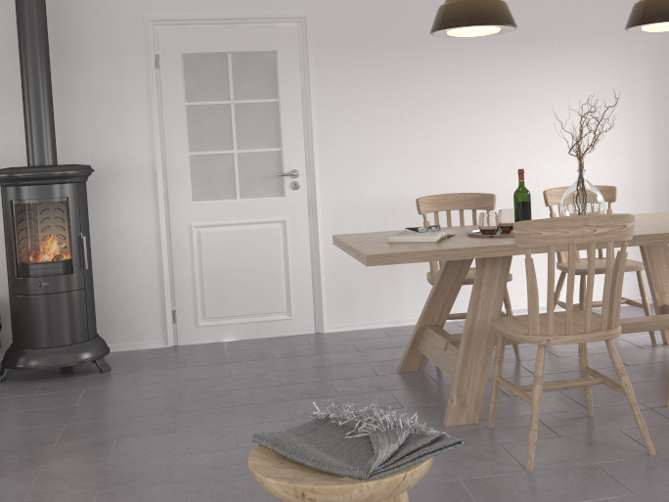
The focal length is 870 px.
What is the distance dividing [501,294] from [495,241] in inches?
9.5

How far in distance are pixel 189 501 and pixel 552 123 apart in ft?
12.6

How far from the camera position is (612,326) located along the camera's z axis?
3.23 metres

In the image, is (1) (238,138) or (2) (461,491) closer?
(2) (461,491)

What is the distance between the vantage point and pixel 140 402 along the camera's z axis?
14.3 feet

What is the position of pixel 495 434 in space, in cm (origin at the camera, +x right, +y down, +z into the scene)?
(65, 74, 353)

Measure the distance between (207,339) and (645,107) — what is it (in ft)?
11.1

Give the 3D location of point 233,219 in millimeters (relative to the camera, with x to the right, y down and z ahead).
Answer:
(-648, -203, 5607)

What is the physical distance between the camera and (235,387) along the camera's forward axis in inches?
178

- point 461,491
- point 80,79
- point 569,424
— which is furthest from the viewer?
point 80,79

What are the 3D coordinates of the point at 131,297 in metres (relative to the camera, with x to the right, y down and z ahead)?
(-1.28, 0.29, 5.56)

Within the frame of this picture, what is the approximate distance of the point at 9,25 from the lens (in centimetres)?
530

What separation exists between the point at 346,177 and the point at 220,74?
3.42ft

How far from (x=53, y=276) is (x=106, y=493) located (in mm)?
2008

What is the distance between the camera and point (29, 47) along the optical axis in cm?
490

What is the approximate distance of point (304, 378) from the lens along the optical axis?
15.2 ft

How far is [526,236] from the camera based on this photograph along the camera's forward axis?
122 inches

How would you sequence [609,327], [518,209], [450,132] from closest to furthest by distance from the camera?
[609,327] → [518,209] → [450,132]

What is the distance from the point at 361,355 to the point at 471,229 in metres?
1.11

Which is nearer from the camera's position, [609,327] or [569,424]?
[609,327]

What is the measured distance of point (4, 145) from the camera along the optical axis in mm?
5366

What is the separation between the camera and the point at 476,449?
337cm
